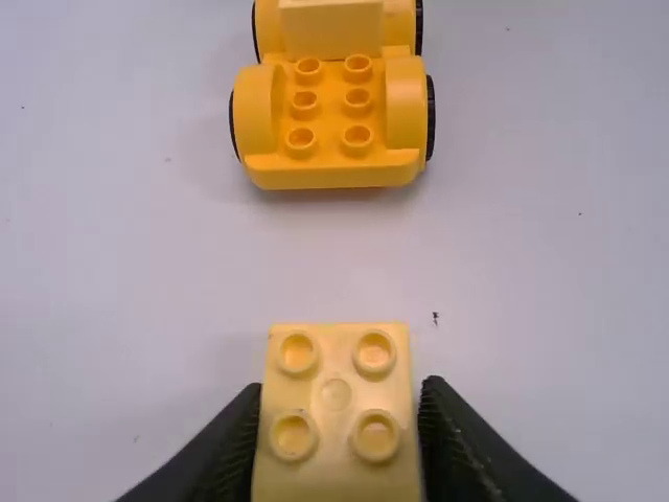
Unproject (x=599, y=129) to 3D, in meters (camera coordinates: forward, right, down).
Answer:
(0.141, 0.089, -0.044)

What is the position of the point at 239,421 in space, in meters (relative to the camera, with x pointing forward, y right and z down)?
(0.072, -0.018, 0.029)

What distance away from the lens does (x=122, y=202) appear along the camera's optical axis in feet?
0.458

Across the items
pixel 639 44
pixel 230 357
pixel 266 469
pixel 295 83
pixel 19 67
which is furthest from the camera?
pixel 19 67

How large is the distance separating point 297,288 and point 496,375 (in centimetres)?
5.8

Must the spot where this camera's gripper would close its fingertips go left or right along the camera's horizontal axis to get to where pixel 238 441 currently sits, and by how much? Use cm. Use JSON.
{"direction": "left", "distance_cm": 1.8}

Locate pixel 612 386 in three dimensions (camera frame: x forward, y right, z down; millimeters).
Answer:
(100, 66, 32)

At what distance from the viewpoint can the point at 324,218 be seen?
0.130 m

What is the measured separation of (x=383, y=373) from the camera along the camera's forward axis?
8.5 cm

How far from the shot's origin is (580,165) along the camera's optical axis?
13.4 centimetres

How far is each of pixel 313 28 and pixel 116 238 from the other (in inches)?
3.63

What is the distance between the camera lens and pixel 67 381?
11.0 cm

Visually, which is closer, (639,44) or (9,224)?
(9,224)

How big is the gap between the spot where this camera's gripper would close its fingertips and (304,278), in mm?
39

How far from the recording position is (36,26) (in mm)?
198

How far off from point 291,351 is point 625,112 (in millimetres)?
144

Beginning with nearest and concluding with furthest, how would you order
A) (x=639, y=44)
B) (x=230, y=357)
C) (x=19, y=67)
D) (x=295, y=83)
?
(x=230, y=357), (x=295, y=83), (x=639, y=44), (x=19, y=67)

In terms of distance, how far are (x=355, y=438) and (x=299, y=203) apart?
0.257ft

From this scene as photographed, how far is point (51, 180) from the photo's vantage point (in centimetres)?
14.7

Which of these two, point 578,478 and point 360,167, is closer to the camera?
point 578,478

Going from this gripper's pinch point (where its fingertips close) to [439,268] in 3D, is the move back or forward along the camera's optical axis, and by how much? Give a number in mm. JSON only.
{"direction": "forward", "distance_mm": 24}

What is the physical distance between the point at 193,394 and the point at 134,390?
1.7 cm

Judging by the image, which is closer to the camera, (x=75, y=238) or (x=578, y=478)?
(x=578, y=478)

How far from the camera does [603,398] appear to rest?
9.9 centimetres

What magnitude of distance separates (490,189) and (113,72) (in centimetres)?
16.5

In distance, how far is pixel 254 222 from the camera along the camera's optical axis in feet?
0.431

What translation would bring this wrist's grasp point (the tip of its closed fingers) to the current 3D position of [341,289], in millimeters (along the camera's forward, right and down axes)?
(23, -1, -25)
